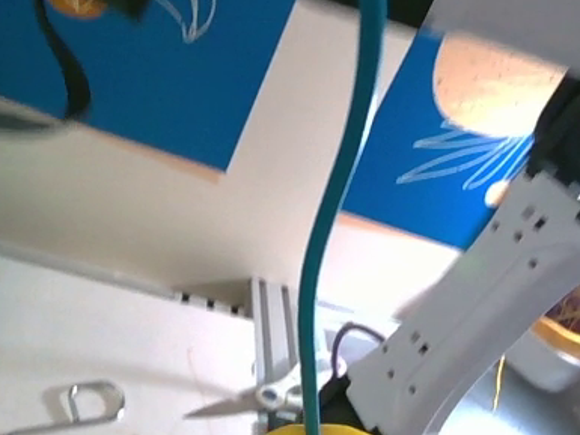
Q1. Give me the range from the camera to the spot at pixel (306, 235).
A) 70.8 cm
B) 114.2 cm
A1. A) 70.8 cm

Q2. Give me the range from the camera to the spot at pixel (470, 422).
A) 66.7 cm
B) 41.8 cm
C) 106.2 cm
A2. A) 66.7 cm

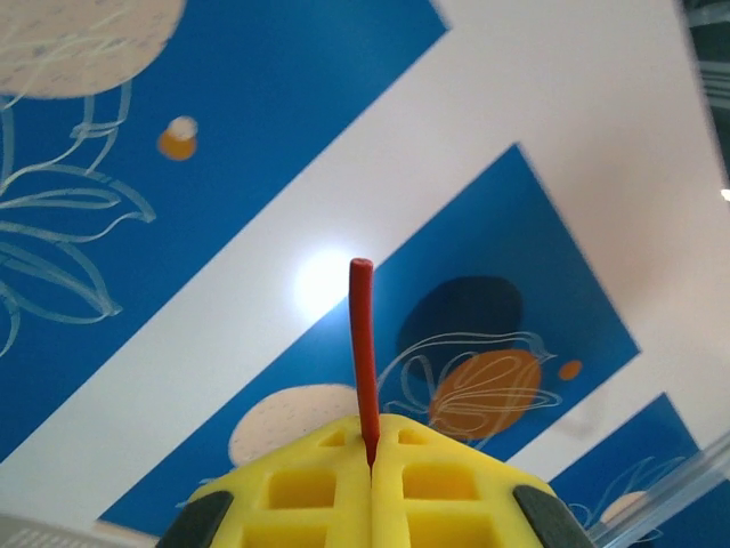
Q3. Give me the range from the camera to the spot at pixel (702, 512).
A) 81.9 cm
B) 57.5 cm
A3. A) 81.9 cm

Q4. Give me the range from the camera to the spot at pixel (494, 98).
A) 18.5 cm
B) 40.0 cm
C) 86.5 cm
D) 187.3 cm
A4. B) 40.0 cm

